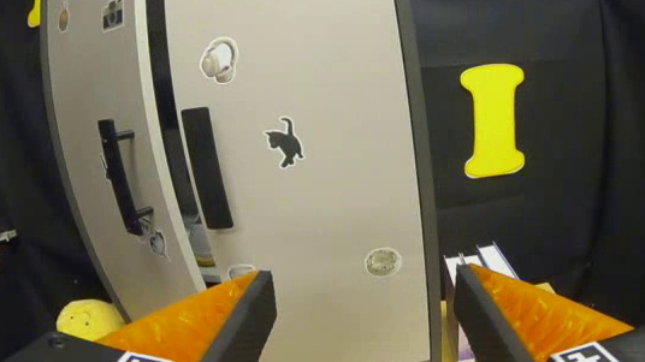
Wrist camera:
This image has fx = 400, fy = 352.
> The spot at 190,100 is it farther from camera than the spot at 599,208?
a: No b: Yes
a
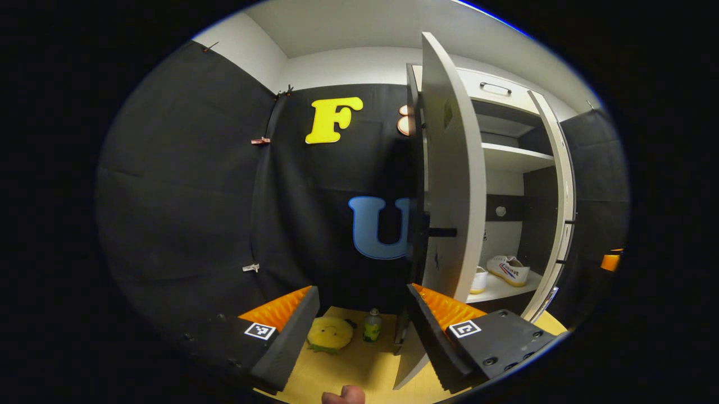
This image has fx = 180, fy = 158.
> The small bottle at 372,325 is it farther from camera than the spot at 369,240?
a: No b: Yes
a
